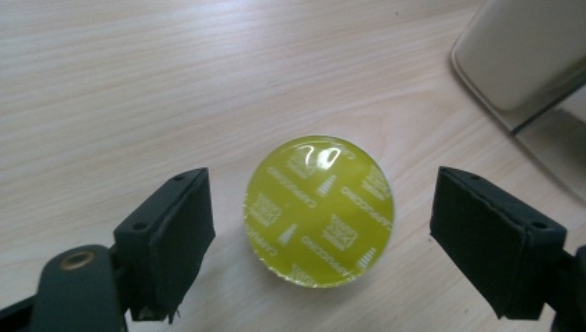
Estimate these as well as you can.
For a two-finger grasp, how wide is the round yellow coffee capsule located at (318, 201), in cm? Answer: 5.1 centimetres
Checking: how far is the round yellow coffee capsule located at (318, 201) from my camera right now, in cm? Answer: 10.4 centimetres
